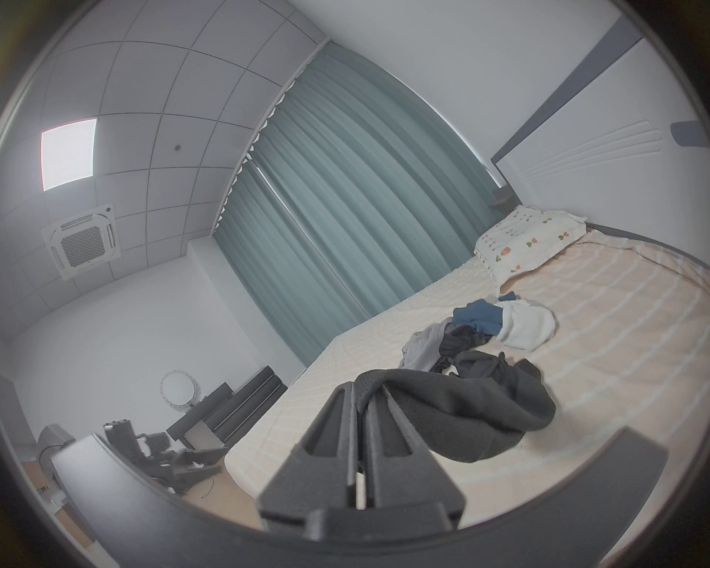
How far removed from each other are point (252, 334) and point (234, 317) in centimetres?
36.6

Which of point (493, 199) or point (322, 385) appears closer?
point (322, 385)

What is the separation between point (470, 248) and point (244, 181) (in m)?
2.748

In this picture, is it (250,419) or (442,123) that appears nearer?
(442,123)

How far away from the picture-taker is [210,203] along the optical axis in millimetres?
2271

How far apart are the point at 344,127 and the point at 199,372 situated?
3.458 metres

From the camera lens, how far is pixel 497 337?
15.66 inches

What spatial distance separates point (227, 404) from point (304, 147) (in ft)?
10.184

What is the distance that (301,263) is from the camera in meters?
2.200

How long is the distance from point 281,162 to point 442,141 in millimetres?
1654

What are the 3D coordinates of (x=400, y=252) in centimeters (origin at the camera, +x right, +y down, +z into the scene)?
(41.6, -28.4, 169.4)

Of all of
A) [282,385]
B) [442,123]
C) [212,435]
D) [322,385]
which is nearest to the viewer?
[322,385]

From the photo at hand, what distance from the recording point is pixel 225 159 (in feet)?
6.014

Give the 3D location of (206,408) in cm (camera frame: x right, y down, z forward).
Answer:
(-179.4, 150.2, 170.3)

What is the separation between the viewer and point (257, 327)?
274.5 cm

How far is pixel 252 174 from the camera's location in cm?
205.5

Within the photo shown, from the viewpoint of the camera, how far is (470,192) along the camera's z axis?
4.241 ft

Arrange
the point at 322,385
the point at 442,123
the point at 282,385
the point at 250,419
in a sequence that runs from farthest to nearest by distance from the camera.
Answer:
the point at 282,385
the point at 250,419
the point at 442,123
the point at 322,385

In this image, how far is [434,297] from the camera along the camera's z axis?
1.086 metres

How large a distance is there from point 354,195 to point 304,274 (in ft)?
3.587

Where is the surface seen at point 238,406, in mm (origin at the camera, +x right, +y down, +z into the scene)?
(-1487, 1572, 1970)

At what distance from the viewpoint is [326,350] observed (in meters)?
1.737

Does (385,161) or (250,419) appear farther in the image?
(250,419)
